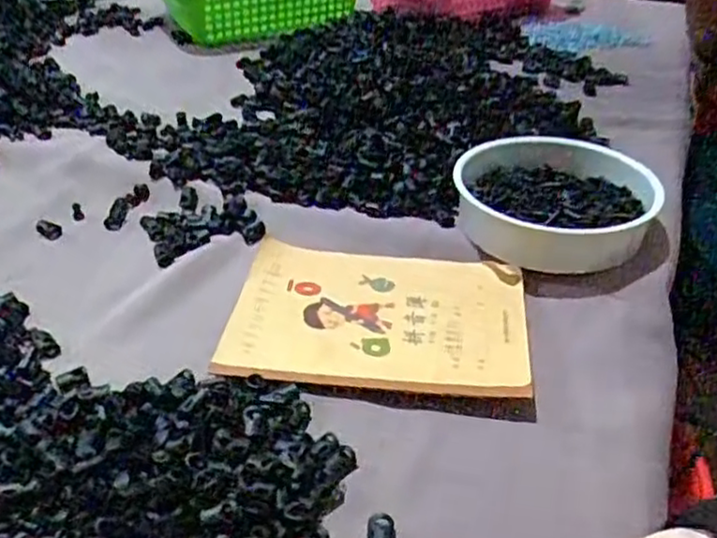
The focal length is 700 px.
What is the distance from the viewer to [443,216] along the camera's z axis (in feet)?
1.971

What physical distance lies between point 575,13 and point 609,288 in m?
0.856

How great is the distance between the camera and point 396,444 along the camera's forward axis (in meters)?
0.422

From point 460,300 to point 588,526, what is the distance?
0.591ft

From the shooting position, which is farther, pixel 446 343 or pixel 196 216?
pixel 196 216

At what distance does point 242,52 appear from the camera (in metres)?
0.912

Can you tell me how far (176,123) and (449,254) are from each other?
33.3cm

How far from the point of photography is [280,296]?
523 millimetres

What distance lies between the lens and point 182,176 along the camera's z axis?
65.3 centimetres

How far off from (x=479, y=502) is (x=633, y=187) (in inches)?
12.80

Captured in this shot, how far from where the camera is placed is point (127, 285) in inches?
21.87

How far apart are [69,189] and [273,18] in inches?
17.82

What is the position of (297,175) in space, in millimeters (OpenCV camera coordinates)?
(-54, -83, 625)

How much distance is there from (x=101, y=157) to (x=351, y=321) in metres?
0.351

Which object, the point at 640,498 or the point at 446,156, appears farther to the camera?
the point at 446,156

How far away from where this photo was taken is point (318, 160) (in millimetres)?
644

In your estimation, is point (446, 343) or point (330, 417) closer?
point (330, 417)

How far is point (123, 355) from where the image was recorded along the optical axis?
1.603 ft

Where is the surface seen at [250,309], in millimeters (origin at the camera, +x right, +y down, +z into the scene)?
(-78, 30, 507)

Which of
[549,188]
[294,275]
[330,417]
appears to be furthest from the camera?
[549,188]

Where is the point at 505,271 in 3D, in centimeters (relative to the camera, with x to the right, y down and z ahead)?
(11.3, 0.2, 53.7)

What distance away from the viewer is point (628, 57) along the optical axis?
99.9 centimetres

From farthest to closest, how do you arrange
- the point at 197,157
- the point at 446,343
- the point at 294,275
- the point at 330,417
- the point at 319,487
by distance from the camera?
the point at 197,157 > the point at 294,275 > the point at 446,343 > the point at 330,417 > the point at 319,487
